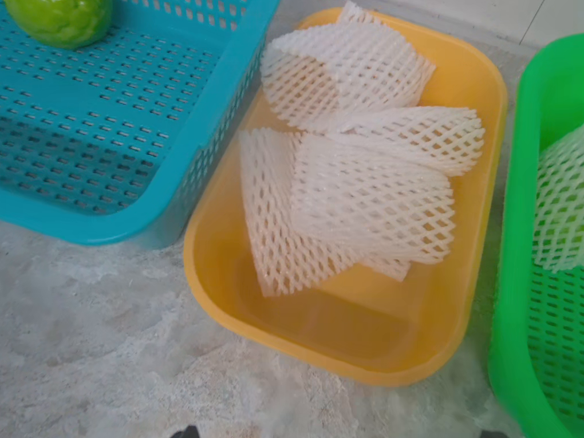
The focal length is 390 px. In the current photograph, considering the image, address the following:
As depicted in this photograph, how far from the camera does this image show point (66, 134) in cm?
34.0

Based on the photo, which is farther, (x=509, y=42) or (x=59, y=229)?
(x=509, y=42)

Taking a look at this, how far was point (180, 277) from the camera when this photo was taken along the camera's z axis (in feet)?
0.937

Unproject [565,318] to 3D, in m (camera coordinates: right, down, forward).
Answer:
(0.196, 0.067, 0.253)

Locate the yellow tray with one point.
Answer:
(338, 352)

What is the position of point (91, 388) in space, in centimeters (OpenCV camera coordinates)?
(-12.5, 10.0, 25.8)

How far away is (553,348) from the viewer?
244 mm

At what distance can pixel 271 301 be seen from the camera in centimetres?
26.7

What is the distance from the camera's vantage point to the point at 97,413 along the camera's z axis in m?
0.252

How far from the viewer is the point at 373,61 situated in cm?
24.1

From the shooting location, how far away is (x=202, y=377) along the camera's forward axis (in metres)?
0.257

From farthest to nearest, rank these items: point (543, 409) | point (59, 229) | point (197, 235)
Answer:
point (197, 235) > point (59, 229) > point (543, 409)

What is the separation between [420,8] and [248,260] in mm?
328

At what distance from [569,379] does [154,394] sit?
27.3 cm

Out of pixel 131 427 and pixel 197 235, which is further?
pixel 131 427

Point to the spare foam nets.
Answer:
(362, 174)

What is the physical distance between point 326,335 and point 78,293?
0.571 ft

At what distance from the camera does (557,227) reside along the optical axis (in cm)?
23.9

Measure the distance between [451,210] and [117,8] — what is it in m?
0.349
